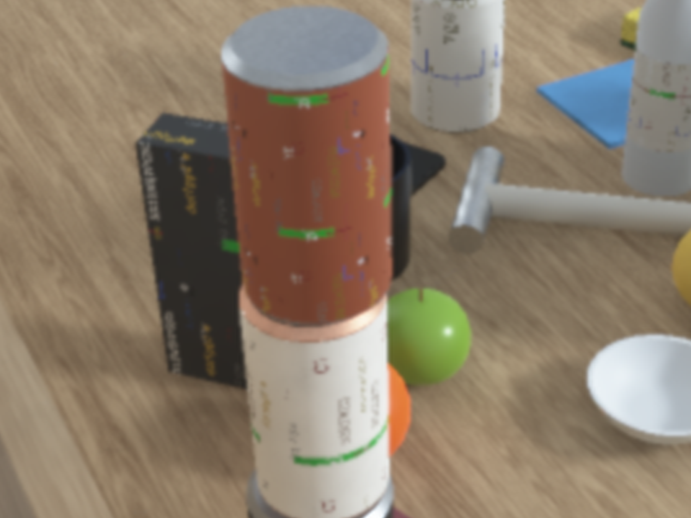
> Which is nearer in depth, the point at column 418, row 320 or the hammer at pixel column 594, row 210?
The point at column 418, row 320.
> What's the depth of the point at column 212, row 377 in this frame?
908mm.
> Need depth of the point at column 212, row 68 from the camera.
1268mm.
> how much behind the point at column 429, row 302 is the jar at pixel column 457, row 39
224mm.
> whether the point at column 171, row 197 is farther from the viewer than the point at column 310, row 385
Yes.
